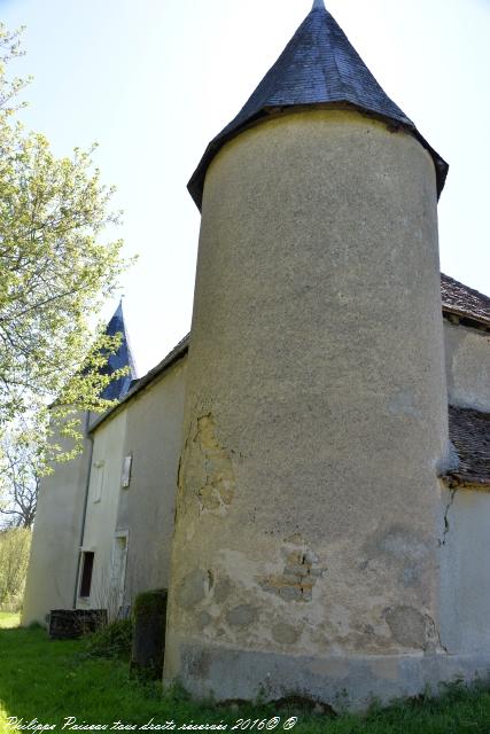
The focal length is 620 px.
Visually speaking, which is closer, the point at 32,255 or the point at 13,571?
the point at 32,255

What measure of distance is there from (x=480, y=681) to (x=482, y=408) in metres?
4.67

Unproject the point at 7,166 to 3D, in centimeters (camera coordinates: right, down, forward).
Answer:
(-459, -387, 1205)

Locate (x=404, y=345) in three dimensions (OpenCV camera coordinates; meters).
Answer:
(1.89, -0.25, 7.38)

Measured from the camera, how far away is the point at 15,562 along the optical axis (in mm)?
27828

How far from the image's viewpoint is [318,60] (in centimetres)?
892

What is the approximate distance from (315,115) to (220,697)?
6951 mm

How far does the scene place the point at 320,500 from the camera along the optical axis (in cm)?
659

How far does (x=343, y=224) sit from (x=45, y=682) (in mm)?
6947

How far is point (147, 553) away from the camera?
12.3 m

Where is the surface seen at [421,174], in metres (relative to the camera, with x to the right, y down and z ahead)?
(2.40, -2.61, 8.48)

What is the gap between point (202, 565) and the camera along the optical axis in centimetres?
704

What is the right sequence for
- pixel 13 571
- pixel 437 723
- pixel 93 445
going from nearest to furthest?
pixel 437 723
pixel 93 445
pixel 13 571

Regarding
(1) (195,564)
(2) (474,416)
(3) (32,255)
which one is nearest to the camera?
(1) (195,564)

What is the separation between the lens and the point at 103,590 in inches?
589

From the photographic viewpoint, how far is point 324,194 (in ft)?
25.3

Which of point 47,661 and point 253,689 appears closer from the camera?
point 253,689

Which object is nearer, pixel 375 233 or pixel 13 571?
pixel 375 233

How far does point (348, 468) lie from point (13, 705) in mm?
4505

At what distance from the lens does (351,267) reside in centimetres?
744

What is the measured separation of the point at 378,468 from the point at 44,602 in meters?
15.2

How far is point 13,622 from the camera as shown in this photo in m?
20.9

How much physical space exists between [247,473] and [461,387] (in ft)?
16.1
